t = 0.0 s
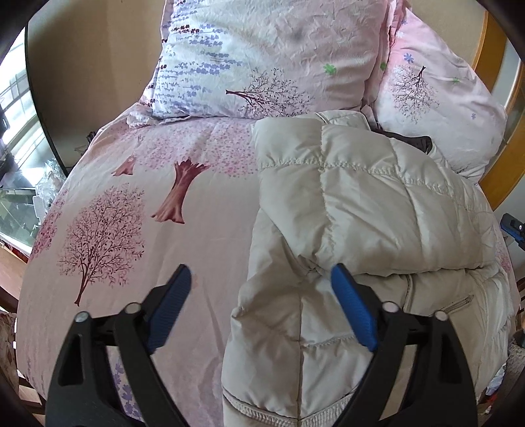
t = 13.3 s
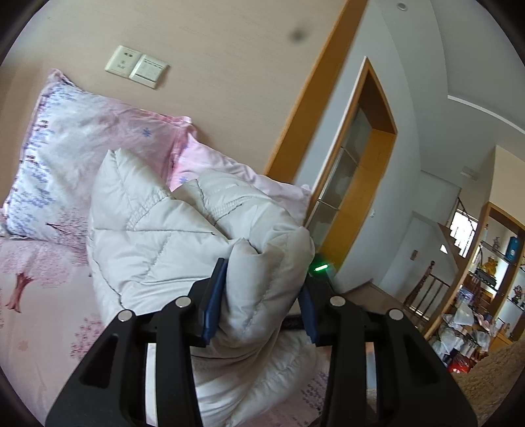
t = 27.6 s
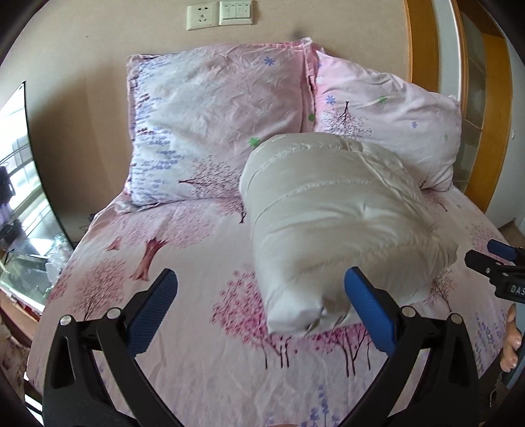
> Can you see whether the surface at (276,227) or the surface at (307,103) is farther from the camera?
The surface at (307,103)
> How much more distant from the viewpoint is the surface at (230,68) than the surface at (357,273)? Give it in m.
0.256 metres
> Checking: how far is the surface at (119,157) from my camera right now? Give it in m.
0.509 metres
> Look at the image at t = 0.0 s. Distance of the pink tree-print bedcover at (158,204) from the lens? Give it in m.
0.208 metres
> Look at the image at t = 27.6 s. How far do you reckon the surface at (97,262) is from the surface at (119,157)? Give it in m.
0.390 metres
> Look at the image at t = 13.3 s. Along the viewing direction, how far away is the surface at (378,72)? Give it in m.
1.038 metres
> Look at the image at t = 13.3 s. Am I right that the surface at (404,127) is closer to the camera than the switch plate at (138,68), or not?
No
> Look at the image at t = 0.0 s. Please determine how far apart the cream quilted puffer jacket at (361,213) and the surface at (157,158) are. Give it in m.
0.265 metres
